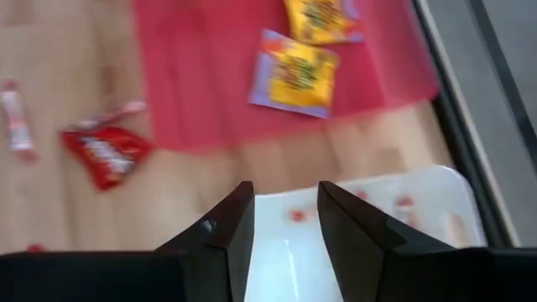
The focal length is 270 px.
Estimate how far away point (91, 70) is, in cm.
28.8
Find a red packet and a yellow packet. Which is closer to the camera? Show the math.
Red packet: at (111, 150), depth ≈ 25.6 cm
Yellow packet: at (300, 88), depth ≈ 28.9 cm
Compare the depths: 25.6 < 28.9
Closer: red packet
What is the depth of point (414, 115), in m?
0.311
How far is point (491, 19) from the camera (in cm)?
137.8
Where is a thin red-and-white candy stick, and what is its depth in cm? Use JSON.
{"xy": [21, 137], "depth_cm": 26.1}
